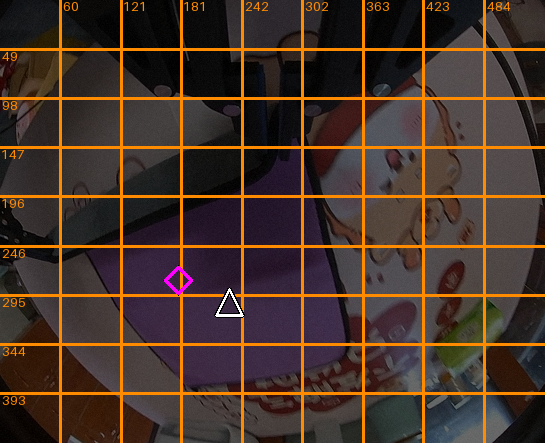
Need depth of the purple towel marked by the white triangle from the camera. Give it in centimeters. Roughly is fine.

About 23 centimeters

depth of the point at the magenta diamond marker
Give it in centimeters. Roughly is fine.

About 22 centimeters

